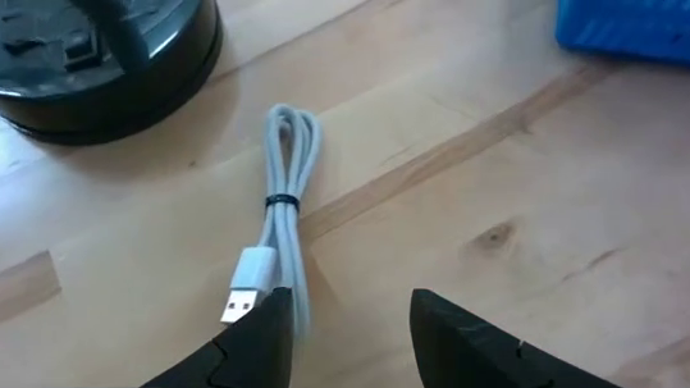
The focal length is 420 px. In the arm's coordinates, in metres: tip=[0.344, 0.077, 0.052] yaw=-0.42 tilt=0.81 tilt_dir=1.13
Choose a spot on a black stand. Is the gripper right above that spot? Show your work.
Black stand: pixel (83, 58)
Going straight down, the gripper lands at: (342, 344)
Error right in the image ≈ -0.111 m
Error up in the image ≈ 0.118 m
Image right, in the arm's axes = (cos(yaw), sin(yaw)) = (cos(-0.42), sin(-0.42)) = (0.913, -0.408)
Image up, in the arm's axes = (-sin(yaw), cos(yaw)) = (0.408, 0.913)
Move = error right × image right + error up × image up = -0.111 × (0.913, -0.408) + 0.118 × (0.408, 0.913) = (-0.053, 0.153) m
New position = tip + move = (0.344, 0.077) + (-0.053, 0.153) = (0.291, 0.230) m
Length of the move = √((-0.053)² + 0.153²) = 0.162 m
Lined up (within 0.02 m)? 0.162 ≥ 0.02, so no
